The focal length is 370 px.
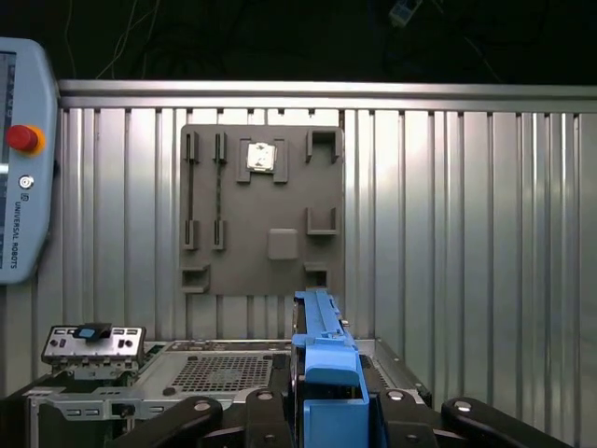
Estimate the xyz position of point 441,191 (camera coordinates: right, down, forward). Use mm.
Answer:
(191, -52, 485)

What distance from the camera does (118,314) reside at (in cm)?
47.0

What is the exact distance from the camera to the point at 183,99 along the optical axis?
475mm

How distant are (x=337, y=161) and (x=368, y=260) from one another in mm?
136

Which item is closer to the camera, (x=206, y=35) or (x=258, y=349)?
(x=258, y=349)

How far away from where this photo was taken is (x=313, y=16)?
1.299 m

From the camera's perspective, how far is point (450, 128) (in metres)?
0.487

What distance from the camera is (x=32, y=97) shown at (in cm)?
43.4

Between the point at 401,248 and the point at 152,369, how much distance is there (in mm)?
325

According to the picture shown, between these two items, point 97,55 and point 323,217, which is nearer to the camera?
point 323,217

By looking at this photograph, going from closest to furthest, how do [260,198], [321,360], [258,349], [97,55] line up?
[321,360], [258,349], [260,198], [97,55]

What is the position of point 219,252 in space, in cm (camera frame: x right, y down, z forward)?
(-9.7, 2.7, 46.6)

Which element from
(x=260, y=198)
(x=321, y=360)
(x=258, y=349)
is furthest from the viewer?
(x=260, y=198)

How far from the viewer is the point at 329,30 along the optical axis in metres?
1.303

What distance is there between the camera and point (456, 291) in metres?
0.484

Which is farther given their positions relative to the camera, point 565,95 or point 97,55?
point 97,55

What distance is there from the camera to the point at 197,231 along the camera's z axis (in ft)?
1.510

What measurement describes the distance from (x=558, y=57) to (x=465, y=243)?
131.8cm

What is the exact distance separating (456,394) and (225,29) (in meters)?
1.310

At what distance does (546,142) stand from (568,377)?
0.315 metres

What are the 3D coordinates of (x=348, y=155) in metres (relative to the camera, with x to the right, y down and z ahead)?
(0.067, -0.098, 0.481)

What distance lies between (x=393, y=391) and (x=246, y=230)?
365mm

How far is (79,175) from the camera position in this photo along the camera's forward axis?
0.471m
